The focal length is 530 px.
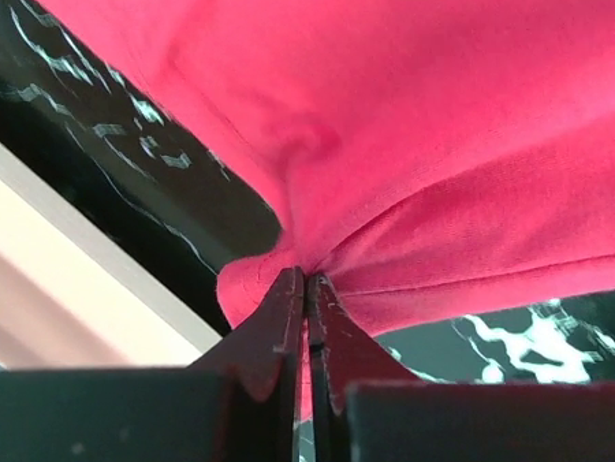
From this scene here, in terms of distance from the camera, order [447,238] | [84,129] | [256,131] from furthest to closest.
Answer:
[84,129]
[256,131]
[447,238]

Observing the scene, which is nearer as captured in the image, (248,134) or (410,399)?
(410,399)

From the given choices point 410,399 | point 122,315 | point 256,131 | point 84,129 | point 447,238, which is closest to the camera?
point 410,399

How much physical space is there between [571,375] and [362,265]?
12.5 cm

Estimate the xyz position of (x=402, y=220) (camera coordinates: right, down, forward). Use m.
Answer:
(0.025, -0.003, 0.142)

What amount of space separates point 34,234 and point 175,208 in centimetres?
6.8

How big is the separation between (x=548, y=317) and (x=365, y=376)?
0.491ft

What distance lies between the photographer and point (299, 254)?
148 millimetres

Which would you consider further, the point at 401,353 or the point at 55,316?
the point at 55,316

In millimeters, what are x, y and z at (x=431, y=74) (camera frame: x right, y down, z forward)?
(38, -48, 160)

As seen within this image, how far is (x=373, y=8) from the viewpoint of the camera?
15.7cm

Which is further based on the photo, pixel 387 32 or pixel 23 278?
pixel 23 278

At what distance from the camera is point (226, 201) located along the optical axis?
23.2 centimetres

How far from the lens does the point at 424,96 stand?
0.526ft

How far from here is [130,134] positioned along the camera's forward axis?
23.0 centimetres

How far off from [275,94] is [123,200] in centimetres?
11.2

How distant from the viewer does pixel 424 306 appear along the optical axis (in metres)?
0.15

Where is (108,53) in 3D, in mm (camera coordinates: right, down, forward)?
(-74, -66, 196)

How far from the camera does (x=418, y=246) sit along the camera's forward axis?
14.3 centimetres

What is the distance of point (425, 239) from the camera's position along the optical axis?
0.14 metres

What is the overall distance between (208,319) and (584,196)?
0.20 metres

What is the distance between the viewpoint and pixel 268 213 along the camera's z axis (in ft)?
0.74

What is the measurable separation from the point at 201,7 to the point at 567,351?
7.33 inches
